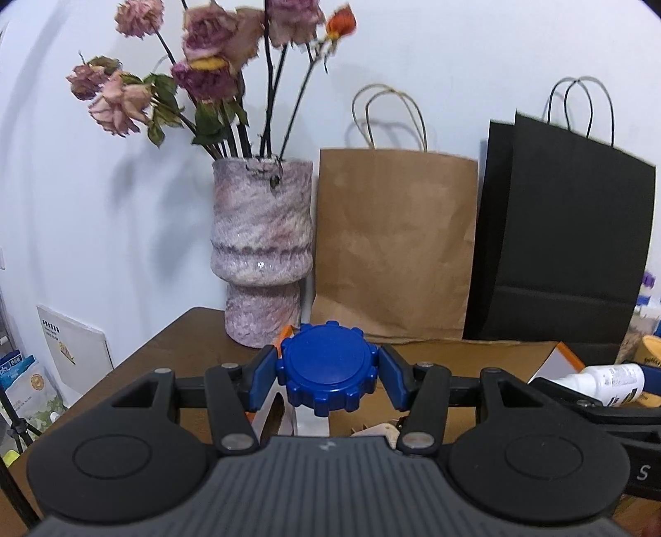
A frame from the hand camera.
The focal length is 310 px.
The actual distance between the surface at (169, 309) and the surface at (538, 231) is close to 62.3 cm.
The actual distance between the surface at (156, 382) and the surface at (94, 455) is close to 4.2 cm.
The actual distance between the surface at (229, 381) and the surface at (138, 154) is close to 56.4 cm.
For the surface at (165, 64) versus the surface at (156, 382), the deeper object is the surface at (165, 64).
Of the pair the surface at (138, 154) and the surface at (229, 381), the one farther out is the surface at (138, 154).
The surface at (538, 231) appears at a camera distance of 28.7 cm.
